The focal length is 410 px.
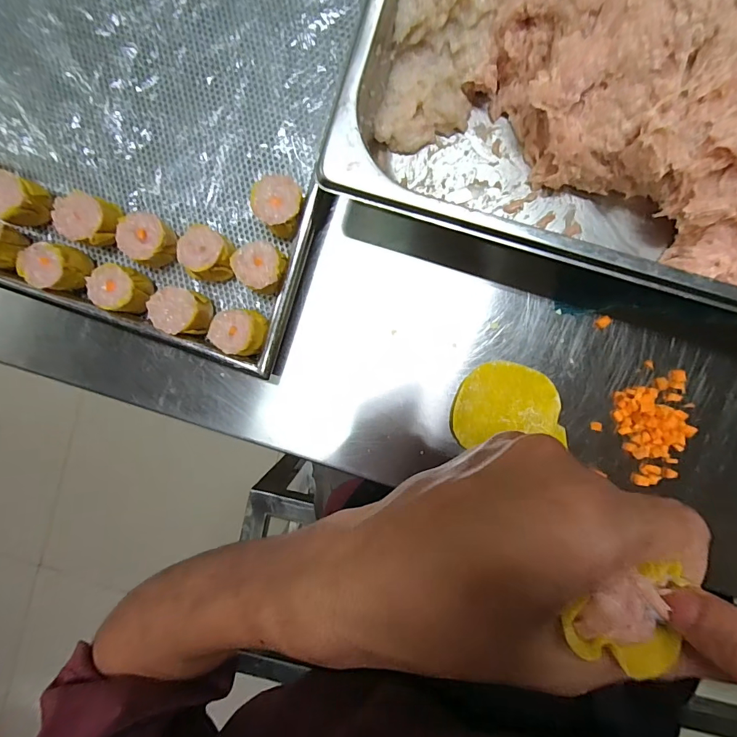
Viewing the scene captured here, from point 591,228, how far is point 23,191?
424 mm

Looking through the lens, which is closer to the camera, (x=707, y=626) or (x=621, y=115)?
(x=707, y=626)

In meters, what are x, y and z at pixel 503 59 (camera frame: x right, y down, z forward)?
(0.093, -0.213, 0.282)

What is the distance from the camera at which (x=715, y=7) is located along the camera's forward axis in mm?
219

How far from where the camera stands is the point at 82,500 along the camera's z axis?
1.475m

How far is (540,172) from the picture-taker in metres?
0.299

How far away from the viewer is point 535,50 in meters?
0.269

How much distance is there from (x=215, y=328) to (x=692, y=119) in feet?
1.084

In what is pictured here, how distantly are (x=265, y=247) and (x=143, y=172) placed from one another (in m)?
0.133

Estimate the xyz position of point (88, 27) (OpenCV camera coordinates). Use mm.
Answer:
(-220, -268, 321)

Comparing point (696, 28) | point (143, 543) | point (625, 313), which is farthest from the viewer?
point (143, 543)

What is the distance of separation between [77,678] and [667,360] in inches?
17.81

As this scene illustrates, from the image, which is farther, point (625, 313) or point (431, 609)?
point (625, 313)

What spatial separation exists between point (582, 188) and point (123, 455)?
1761 mm

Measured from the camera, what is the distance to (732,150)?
23.3cm

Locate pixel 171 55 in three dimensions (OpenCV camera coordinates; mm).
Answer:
(-155, -247, 321)

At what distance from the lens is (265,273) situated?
11.39 inches

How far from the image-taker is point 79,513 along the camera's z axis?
147.2cm

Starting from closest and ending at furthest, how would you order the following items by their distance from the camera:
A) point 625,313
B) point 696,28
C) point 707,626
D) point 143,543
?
point 707,626
point 696,28
point 625,313
point 143,543

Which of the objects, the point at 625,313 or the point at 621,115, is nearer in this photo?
the point at 621,115

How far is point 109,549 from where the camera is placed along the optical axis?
1.559m

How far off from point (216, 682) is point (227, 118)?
411mm

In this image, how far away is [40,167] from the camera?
32.6cm
